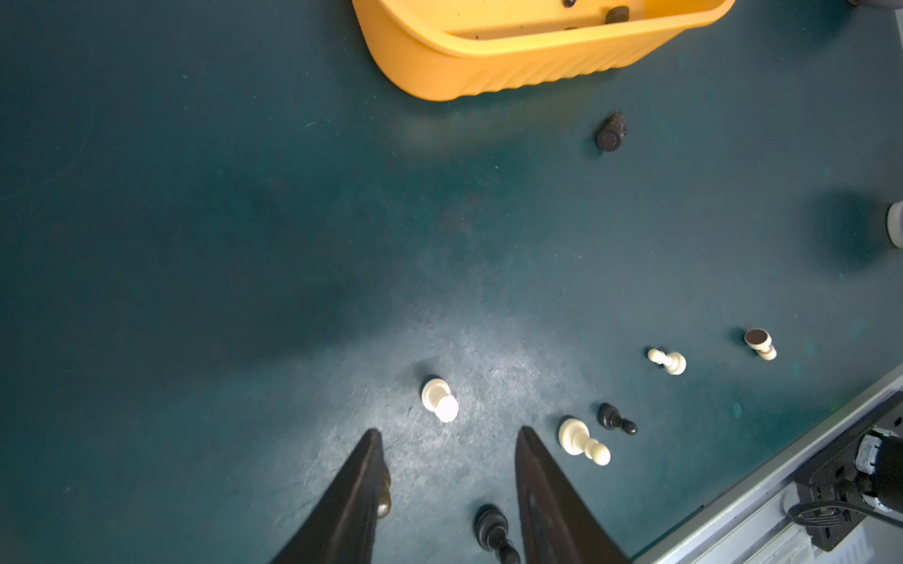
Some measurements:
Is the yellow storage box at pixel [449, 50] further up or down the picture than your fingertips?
up
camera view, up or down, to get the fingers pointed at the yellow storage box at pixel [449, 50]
up
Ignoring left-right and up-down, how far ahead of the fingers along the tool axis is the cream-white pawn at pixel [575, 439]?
about 75 millimeters
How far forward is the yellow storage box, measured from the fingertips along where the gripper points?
about 98 millimeters
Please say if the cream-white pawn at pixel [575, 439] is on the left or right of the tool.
right
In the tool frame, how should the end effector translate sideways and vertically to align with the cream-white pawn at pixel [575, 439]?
83 millimeters to the right / 94 millimeters down
